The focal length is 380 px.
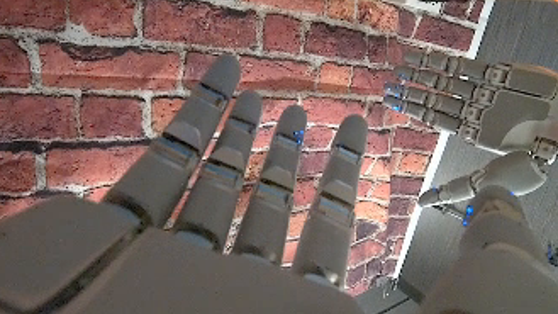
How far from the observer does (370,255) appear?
1211 mm

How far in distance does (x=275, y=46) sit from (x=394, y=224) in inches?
29.97

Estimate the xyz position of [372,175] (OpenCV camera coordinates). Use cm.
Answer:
(26.3, 5.1, 105.4)

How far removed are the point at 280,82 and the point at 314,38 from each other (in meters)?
0.116

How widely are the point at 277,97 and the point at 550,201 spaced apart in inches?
78.86

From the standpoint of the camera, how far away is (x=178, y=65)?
2.039ft

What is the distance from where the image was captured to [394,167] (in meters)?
1.113

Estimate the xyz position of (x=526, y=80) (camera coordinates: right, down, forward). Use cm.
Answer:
(26.4, -7.4, 40.0)

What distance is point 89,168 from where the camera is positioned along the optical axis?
1.929 ft

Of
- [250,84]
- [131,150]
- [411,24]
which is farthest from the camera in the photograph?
[411,24]

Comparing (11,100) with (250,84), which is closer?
(11,100)

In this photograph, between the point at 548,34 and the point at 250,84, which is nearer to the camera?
the point at 250,84

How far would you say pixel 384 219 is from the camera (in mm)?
1182

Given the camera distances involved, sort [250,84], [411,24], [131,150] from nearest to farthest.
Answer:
[131,150], [250,84], [411,24]

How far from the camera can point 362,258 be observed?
46.86 inches

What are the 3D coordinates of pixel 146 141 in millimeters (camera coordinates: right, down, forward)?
(-216, -22, 620)

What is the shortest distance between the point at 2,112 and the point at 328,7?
1.939 ft

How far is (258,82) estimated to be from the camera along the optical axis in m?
0.708

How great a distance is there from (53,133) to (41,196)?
0.090 m

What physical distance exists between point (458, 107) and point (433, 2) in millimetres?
602

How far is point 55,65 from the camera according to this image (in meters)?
0.540

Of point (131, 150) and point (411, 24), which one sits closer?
point (131, 150)

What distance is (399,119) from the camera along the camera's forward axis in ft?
3.420
